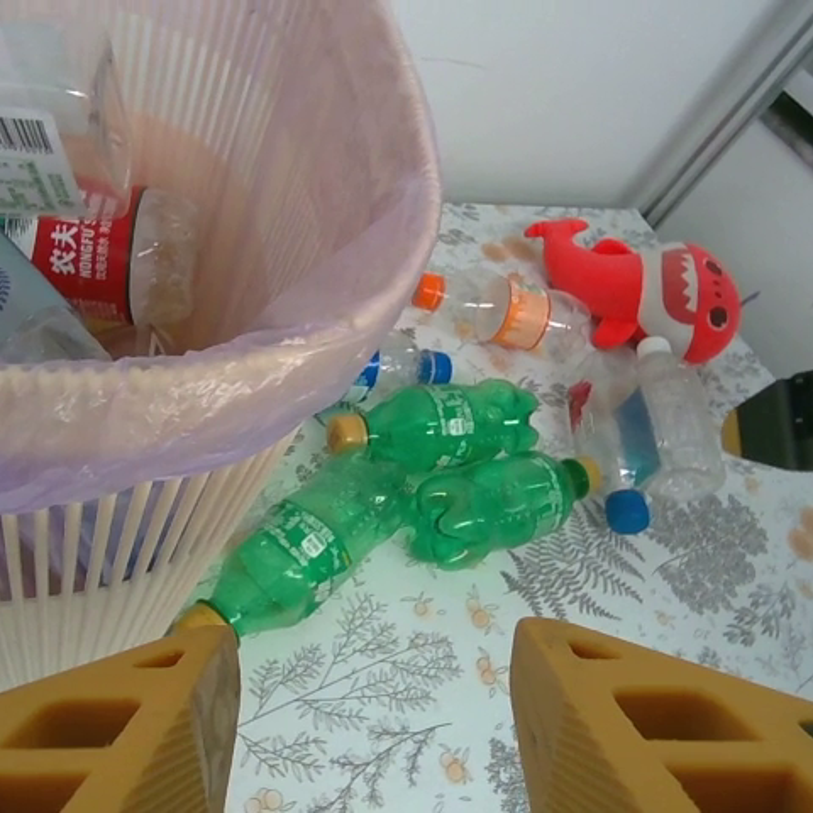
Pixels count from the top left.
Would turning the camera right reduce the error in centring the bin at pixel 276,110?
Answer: no
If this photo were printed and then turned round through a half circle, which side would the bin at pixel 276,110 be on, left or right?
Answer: right
